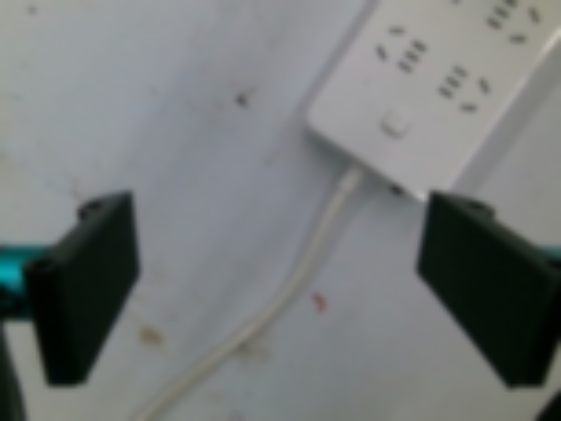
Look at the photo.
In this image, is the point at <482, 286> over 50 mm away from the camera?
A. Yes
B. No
A
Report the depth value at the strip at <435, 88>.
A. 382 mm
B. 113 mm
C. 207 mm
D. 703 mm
C
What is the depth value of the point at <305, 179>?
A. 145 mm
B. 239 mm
B
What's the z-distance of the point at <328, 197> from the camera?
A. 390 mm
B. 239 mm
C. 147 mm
B
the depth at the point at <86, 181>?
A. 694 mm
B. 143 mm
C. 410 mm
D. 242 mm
D
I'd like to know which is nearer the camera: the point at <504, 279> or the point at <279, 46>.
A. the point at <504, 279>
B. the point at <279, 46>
A
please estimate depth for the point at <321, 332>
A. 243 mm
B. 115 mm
A
